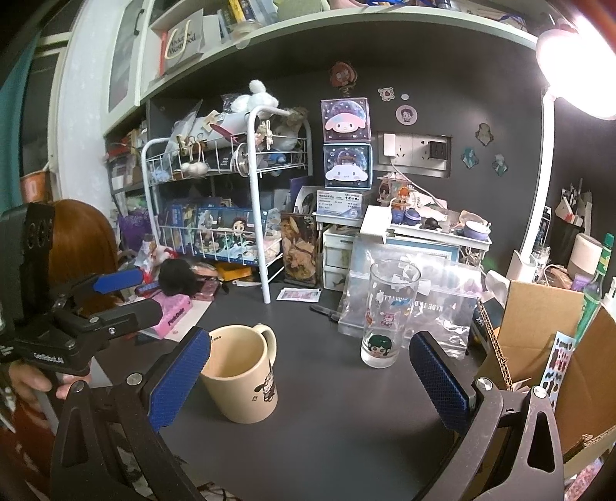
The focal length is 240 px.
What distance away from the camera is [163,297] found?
0.41 meters

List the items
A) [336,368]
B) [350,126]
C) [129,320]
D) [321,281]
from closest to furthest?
1. [129,320]
2. [336,368]
3. [350,126]
4. [321,281]

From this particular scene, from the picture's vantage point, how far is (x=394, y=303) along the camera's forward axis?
0.25m

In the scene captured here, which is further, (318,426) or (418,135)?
(418,135)

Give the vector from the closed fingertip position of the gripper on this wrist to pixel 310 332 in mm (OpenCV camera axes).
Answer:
(4, 78, 254)

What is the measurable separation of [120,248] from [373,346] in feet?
2.31

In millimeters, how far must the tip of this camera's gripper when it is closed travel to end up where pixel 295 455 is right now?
187

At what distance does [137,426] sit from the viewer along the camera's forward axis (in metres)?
0.04

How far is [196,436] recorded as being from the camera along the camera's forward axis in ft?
0.68

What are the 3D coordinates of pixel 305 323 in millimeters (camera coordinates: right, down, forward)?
(-4, 106, 402)

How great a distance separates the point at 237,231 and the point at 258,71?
1.322 ft

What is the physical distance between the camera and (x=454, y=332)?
1.016 ft

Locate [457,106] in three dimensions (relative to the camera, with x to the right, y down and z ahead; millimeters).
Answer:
(336, -348, 364)

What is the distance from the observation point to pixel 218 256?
0.47 m

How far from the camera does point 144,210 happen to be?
58.8cm

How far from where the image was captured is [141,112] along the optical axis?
49.0cm

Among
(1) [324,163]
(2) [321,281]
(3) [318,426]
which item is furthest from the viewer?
(2) [321,281]

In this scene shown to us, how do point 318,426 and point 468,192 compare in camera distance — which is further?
point 468,192

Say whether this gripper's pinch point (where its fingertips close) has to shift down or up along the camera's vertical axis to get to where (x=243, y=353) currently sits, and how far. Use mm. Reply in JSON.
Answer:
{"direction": "down", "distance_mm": 72}

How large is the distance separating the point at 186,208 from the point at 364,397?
51.9cm

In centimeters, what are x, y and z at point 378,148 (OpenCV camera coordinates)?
(16.5, -26.5, 48.9)

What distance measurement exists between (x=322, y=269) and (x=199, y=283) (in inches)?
10.54

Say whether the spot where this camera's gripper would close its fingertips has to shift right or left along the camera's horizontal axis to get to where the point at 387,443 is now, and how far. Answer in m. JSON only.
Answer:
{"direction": "right", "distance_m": 0.089}

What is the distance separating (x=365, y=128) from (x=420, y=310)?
32.2 centimetres

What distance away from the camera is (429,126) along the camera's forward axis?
415 millimetres

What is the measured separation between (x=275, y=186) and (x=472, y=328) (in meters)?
0.57

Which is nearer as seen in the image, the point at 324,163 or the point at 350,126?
the point at 350,126
